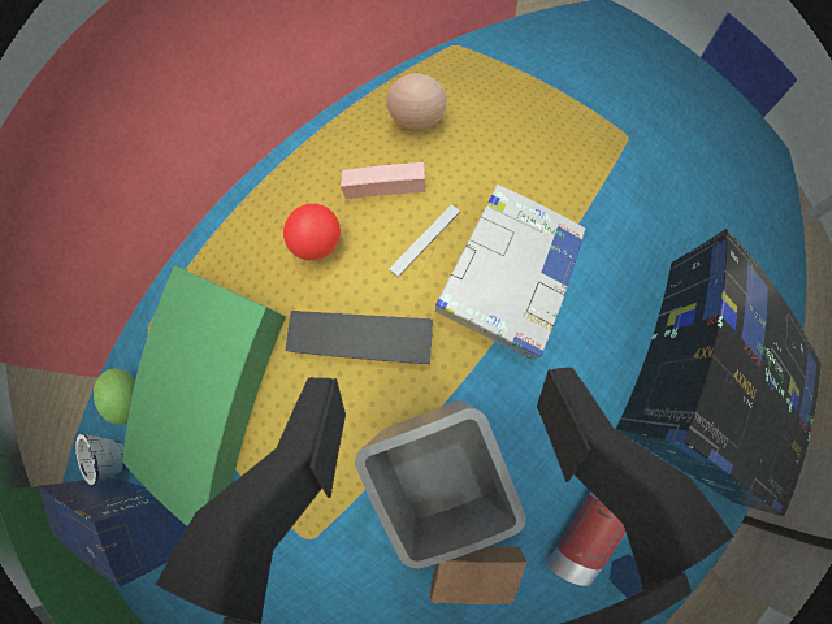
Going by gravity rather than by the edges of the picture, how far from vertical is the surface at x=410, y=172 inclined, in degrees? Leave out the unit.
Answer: 88
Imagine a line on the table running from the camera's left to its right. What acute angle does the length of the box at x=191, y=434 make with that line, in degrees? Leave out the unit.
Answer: 70
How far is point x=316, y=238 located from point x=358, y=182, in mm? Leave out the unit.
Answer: 64
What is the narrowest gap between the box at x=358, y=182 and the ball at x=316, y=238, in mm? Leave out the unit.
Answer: 24
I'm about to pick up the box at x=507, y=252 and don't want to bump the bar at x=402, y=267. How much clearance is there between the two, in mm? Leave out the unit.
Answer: 19
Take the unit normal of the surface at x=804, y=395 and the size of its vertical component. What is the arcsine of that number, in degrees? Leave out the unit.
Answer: 90
